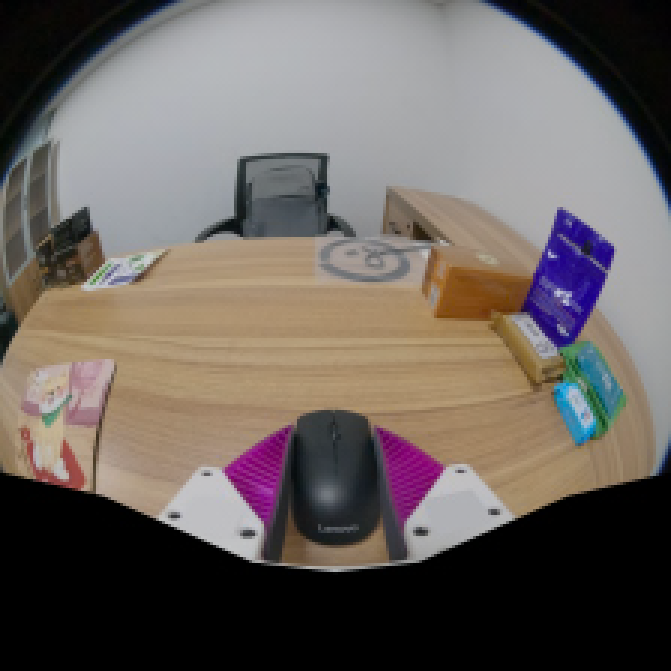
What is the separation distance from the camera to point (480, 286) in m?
0.298

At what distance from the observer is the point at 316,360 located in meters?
0.258

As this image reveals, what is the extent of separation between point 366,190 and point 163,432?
5.296 feet

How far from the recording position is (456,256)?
0.984 feet

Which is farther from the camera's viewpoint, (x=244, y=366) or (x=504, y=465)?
(x=244, y=366)

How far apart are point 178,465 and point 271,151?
1.605 m

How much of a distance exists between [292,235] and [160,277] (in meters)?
0.665

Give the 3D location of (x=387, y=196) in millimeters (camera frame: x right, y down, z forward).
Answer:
(249, -660, 1116)

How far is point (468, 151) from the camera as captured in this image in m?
1.026

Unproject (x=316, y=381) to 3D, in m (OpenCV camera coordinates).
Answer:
(-0.018, 0.044, 0.239)

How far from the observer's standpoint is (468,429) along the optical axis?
8.08 inches

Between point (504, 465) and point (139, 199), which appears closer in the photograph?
point (504, 465)

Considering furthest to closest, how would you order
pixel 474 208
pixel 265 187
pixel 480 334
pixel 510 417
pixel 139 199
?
pixel 139 199
pixel 474 208
pixel 265 187
pixel 480 334
pixel 510 417

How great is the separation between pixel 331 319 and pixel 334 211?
141.7 cm

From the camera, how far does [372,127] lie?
115.3cm

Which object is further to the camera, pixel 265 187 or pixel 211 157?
pixel 211 157

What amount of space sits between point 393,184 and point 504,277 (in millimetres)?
1404

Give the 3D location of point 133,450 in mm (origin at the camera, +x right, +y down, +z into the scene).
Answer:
(-180, 103, 159)

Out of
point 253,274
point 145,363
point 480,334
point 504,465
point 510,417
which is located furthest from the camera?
point 253,274

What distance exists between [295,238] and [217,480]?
47.5cm

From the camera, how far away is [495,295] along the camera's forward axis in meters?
0.309

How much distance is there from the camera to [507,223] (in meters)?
0.880

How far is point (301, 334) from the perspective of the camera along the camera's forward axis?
28.7 cm
